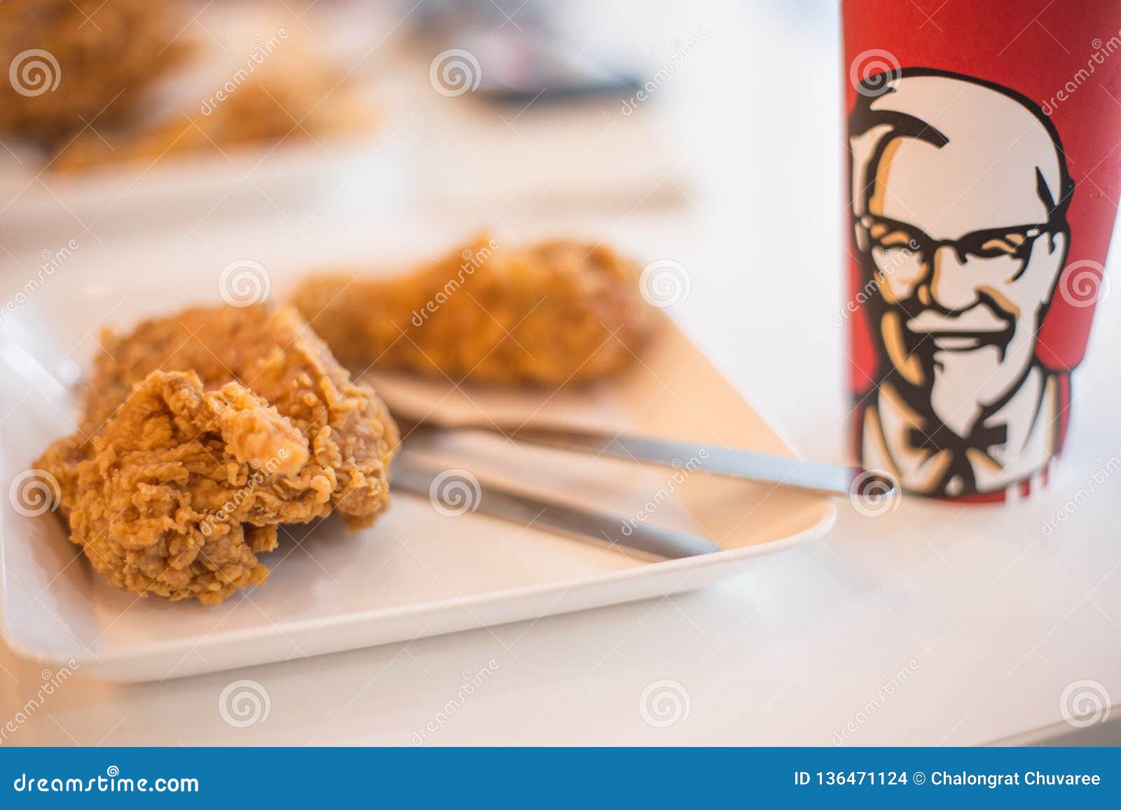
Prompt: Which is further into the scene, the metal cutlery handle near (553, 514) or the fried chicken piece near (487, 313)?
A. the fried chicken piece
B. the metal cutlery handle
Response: A. the fried chicken piece

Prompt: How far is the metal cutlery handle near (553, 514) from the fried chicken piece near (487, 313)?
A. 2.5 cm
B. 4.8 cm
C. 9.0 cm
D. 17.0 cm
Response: C. 9.0 cm

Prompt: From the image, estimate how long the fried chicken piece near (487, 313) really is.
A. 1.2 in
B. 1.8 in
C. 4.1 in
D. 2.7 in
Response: C. 4.1 in

